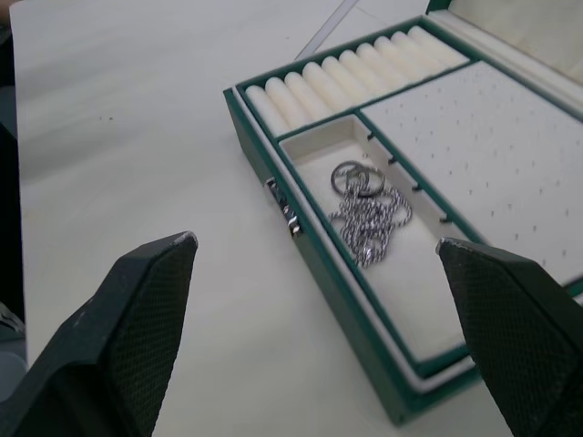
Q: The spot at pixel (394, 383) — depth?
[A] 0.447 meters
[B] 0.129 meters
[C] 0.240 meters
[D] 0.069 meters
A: B
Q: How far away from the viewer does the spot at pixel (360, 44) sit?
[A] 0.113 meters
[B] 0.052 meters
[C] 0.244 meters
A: C
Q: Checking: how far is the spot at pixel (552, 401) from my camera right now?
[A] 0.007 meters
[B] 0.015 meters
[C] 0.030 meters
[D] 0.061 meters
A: D
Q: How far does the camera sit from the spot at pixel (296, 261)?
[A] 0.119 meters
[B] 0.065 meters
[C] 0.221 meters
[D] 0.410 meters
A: C
